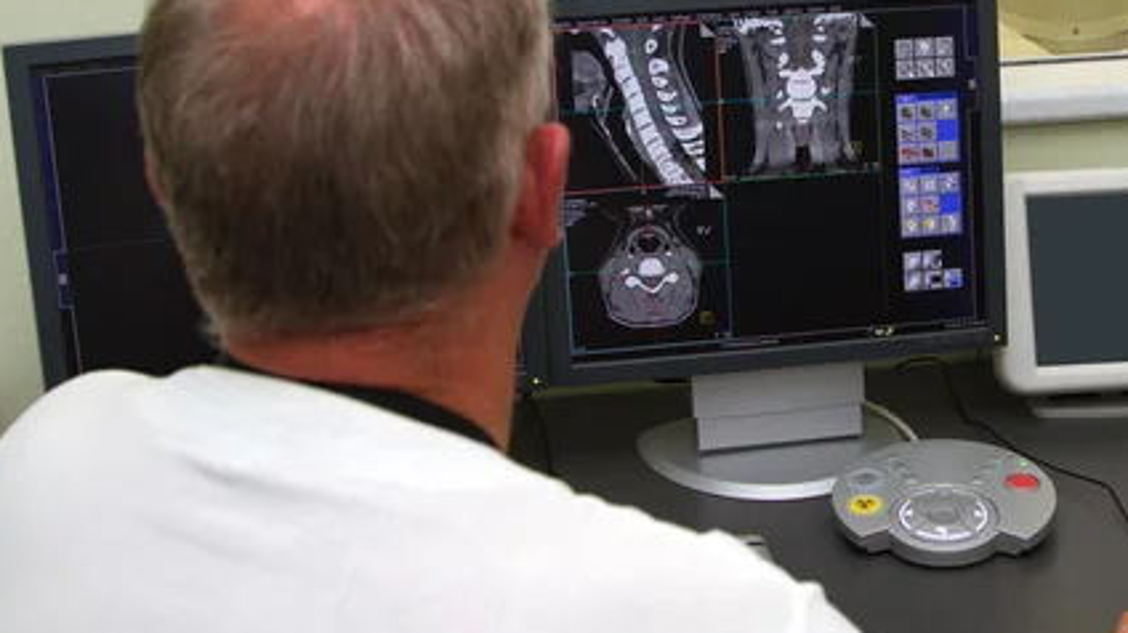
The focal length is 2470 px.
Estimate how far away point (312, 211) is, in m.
1.471
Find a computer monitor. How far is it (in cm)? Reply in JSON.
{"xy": [110, 222], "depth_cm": 213.3}
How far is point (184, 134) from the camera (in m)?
1.473
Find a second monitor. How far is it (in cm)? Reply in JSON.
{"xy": [778, 200], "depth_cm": 223.2}
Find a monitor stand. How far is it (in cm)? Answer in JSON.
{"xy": [770, 434], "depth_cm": 228.9}
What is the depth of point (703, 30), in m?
2.191
